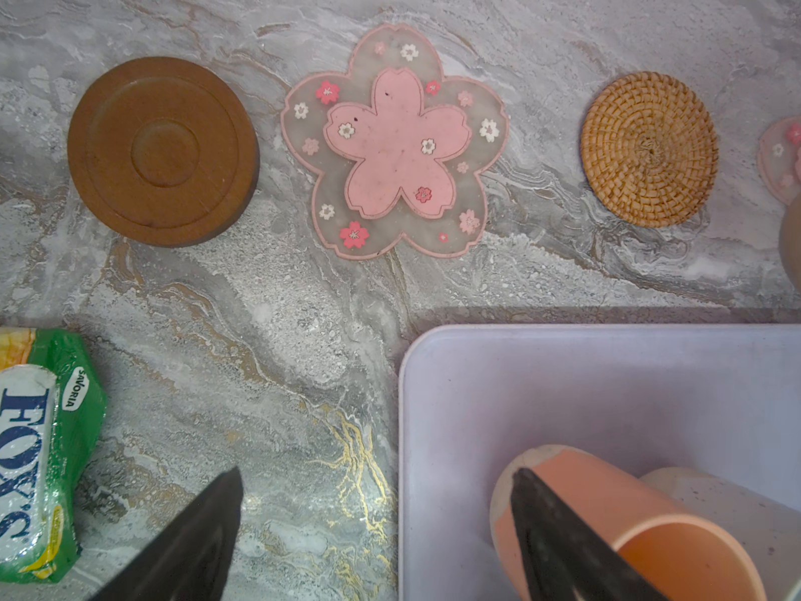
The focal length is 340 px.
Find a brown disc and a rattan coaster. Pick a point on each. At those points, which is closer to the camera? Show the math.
Brown disc: pixel (161, 138), depth ≈ 21.0 cm
Rattan coaster: pixel (649, 138), depth ≈ 24.7 cm
Compare the depths: 21.0 < 24.7
Closer to the camera: brown disc
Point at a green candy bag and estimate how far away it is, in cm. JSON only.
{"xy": [1, 395], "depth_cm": 18.1}
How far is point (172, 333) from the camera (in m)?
0.213
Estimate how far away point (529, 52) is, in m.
0.245
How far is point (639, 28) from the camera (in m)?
0.255
